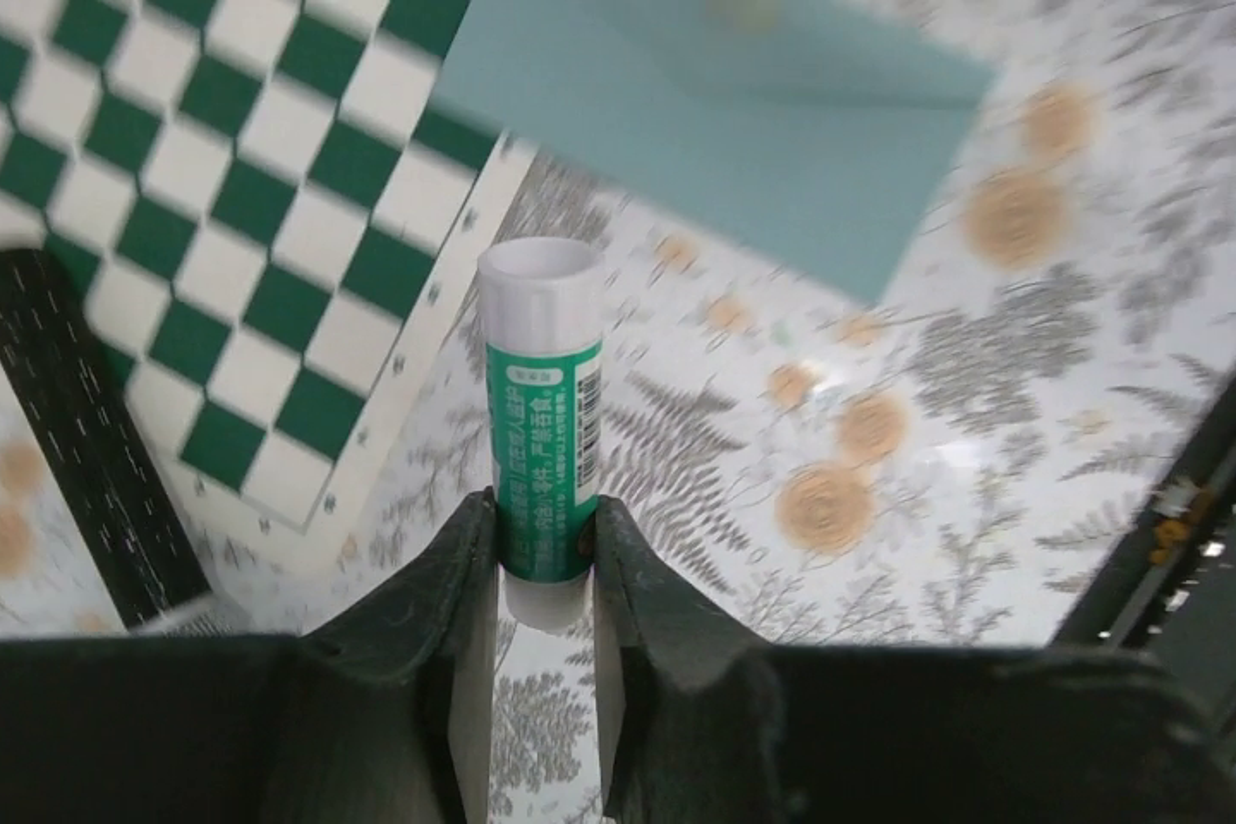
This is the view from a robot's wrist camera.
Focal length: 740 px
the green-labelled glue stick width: 1.8 centimeters
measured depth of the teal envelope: 31.7 centimeters
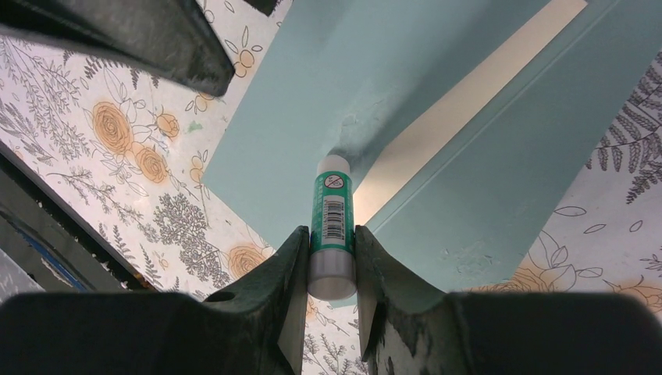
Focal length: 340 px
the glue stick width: 1.8 centimeters
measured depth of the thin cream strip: 17.0 centimeters
